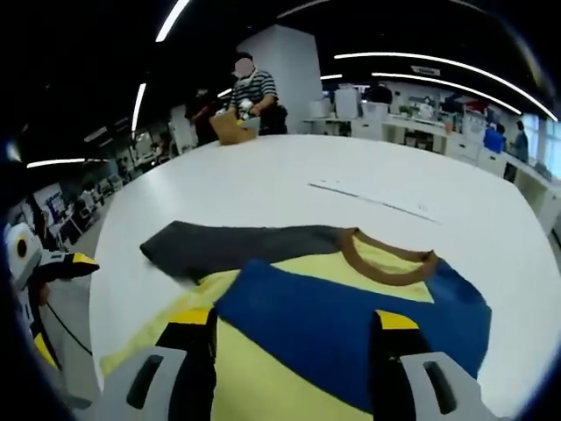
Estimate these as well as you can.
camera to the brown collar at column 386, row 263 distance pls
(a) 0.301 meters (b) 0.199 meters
b
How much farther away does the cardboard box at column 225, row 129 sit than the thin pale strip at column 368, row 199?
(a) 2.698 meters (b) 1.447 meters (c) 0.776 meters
c
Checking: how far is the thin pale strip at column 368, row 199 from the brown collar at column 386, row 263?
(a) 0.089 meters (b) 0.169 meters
b
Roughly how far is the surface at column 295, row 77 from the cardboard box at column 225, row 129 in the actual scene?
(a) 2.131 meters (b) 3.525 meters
a
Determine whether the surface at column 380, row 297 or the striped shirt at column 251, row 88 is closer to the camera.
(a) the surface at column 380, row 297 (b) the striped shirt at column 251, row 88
a
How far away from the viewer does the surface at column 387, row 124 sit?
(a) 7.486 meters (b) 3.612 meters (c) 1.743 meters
c
